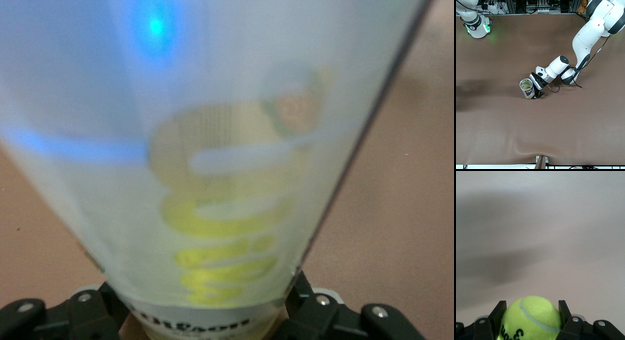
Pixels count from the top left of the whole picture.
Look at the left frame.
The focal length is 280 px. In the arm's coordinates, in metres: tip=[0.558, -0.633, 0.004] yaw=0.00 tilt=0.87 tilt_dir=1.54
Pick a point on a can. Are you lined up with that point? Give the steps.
Can: pixel (234, 178)
Spot straight below the gripper: (211, 276)
Offset right in the image ≈ 0.011 m
Offset up in the image ≈ -0.020 m (measured in the arm's xy plane; from this camera angle, the point appears above the landing spot)
Image right, in the arm's axes = (cos(yaw), sin(yaw)) = (cos(0.00), sin(0.00)) = (1.000, 0.000)
Image up, in the arm's axes = (-sin(yaw), cos(yaw)) = (0.000, 1.000)
Move = offset right × image right + offset up × image up = 0.011 × (1.000, 0.000) + (-0.020) × (0.000, 1.000) = (0.011, -0.020) m
Target = tip + move = (0.558, -0.633) + (0.011, -0.020) = (0.569, -0.653) m
Distance to move = √(0.011² + (-0.020)²) = 0.023 m
Lined up (within 0.02 m)? 0.023 ≥ 0.02, so no
